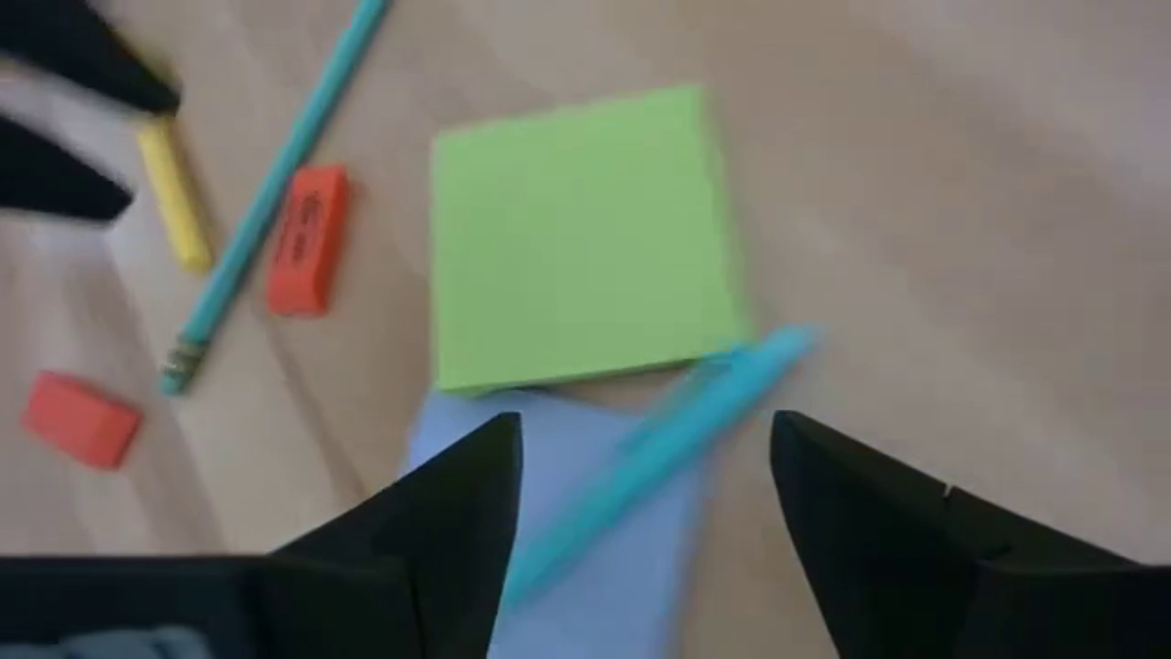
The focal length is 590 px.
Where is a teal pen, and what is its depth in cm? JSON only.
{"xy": [681, 432], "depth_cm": 13.6}
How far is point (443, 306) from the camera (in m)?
0.153
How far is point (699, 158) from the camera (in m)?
0.152
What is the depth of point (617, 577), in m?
0.128
